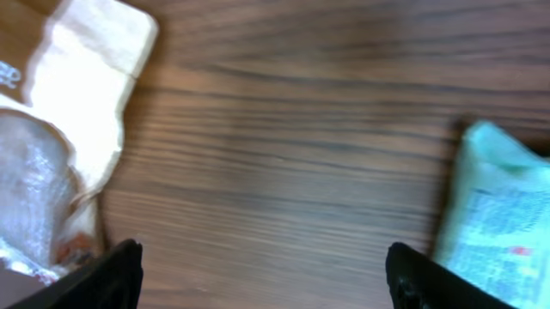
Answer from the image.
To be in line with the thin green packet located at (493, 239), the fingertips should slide 8.7 centimetres to the right.
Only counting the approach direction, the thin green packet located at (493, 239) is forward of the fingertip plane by 1.3 centimetres.
